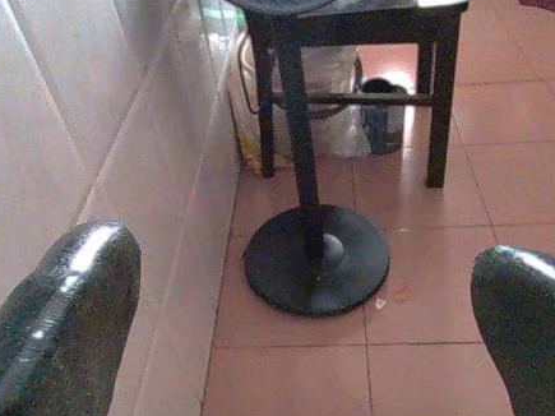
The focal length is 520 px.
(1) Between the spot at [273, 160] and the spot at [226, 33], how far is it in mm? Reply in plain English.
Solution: The distance separating the spot at [226, 33] and the spot at [273, 160] is roughly 302 millimeters.
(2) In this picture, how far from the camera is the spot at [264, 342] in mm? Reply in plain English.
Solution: The image puts the spot at [264, 342] at a depth of 927 millimeters.
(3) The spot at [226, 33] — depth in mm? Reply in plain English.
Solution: The spot at [226, 33] sits 1133 millimeters from the camera.
